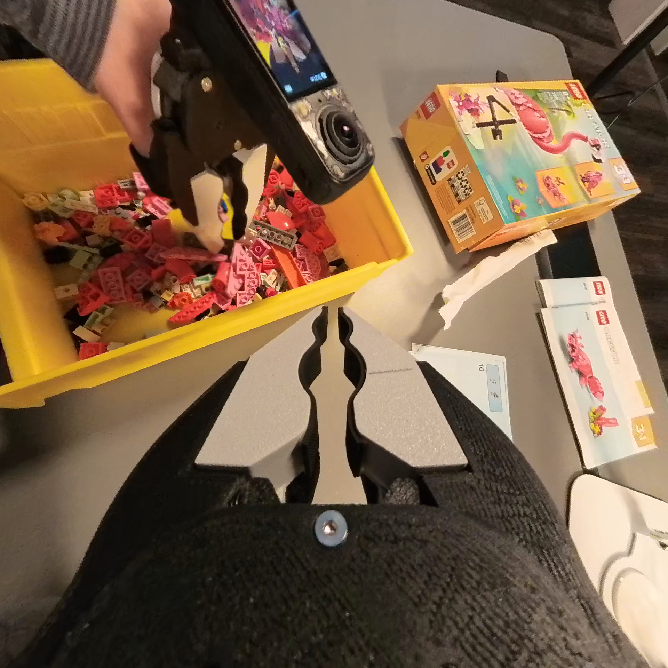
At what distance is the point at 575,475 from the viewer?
32.8cm

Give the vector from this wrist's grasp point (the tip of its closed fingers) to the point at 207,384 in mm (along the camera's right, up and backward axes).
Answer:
(-117, -60, -107)

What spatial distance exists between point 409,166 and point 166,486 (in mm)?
434

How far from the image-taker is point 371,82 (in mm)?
398

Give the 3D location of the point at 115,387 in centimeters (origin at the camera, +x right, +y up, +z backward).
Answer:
(-18.9, -4.7, -24.3)

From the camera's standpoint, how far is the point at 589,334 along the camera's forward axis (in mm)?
377

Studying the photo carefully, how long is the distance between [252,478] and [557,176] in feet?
1.534

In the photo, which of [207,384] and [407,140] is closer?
[207,384]

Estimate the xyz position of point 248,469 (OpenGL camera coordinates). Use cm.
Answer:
(-1.9, -3.1, -6.4)

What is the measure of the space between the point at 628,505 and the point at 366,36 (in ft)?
2.351

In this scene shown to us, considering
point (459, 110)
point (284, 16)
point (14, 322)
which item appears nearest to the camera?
point (284, 16)

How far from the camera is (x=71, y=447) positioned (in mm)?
226

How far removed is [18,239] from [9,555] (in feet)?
0.776

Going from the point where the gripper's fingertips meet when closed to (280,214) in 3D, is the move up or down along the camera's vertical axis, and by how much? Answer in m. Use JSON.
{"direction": "up", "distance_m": 0.114}

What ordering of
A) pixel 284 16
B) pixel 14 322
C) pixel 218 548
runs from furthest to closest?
pixel 14 322
pixel 284 16
pixel 218 548

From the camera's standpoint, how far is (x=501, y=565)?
0.149 feet

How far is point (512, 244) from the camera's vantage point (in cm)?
37.1

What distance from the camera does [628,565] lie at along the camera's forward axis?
0.308 m

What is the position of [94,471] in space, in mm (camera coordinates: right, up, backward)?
(-193, -111, -226)

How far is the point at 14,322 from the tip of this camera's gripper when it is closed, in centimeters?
22.5

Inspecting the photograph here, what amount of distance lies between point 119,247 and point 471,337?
38.5cm

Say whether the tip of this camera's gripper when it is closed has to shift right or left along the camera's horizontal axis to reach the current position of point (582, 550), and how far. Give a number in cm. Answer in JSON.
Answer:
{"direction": "right", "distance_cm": 27.0}

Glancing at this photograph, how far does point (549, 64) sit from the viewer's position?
513 mm

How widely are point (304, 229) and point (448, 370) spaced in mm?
230

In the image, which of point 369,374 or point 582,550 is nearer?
point 369,374

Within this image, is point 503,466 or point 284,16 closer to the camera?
point 503,466

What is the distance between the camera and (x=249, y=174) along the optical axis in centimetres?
21.3
